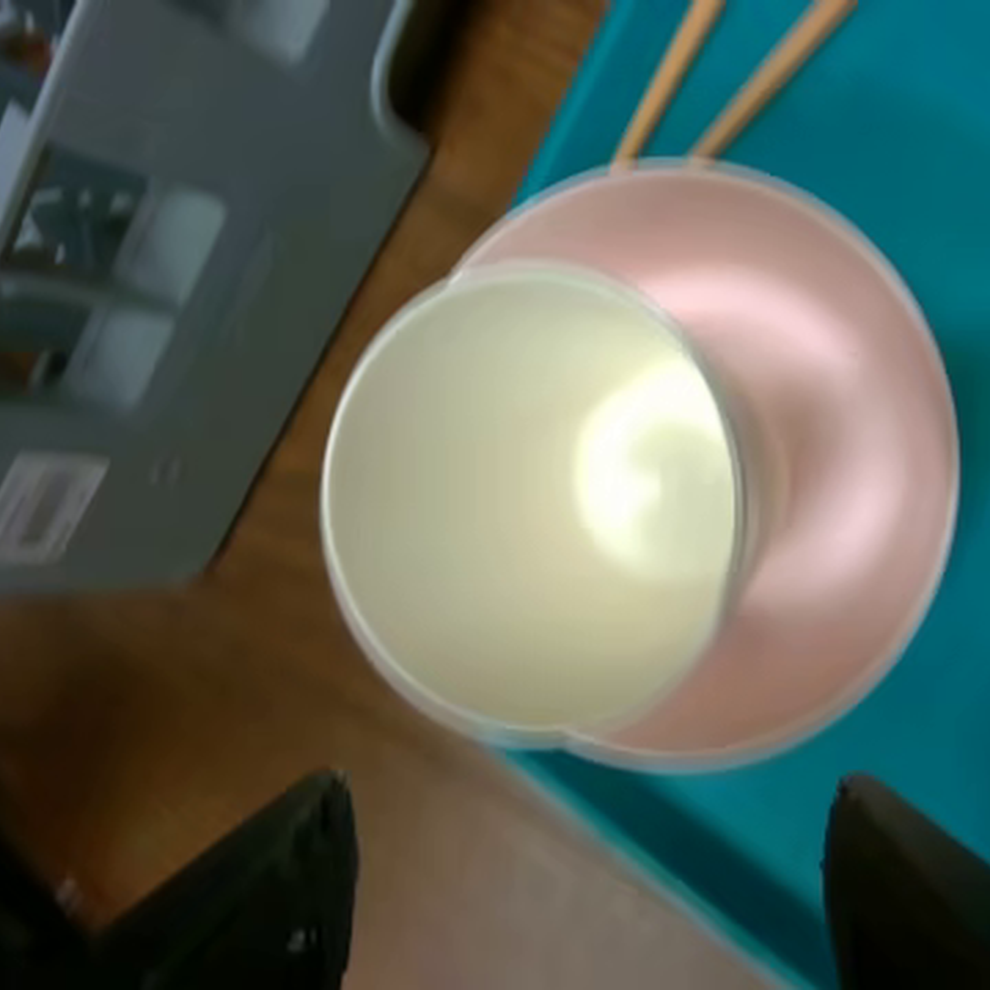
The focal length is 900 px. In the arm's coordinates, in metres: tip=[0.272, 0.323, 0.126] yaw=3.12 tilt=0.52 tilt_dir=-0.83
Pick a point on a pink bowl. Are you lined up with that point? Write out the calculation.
Pink bowl: at (787, 298)
Where the gripper would land: (765, 632)
Gap right in the image ≈ 0.005 m
Gap up in the image ≈ 0.068 m
Image right, in the arm's axes = (cos(yaw), sin(yaw)) = (cos(3.12), sin(3.12)) = (-1.000, 0.022)
Image up, in the arm's axes = (-sin(yaw), cos(yaw)) = (-0.022, -1.000)
Move = gap right × image right + gap up × image up = 0.005 × (-1.000, 0.022) + 0.068 × (-0.022, -1.000) = (-0.006, -0.068) m
New position = tip + move = (0.272, 0.323) + (-0.006, -0.068) = (0.266, 0.255) m
Length of the move = √((-0.006)² + (-0.068)²) = 0.068 m
Lined up (within 0.02 m)? 0.068 ≥ 0.02, so no
